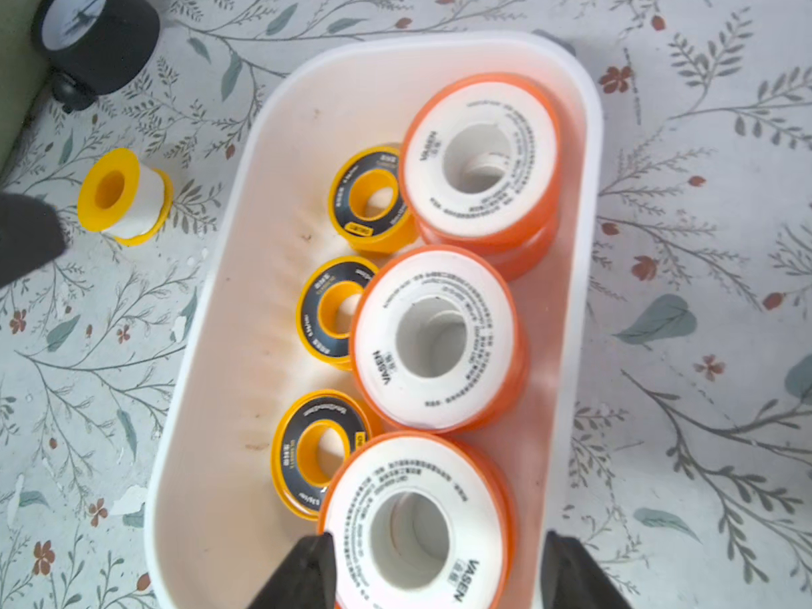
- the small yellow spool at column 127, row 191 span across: 61 mm
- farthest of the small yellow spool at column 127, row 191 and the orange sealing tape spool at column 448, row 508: the small yellow spool
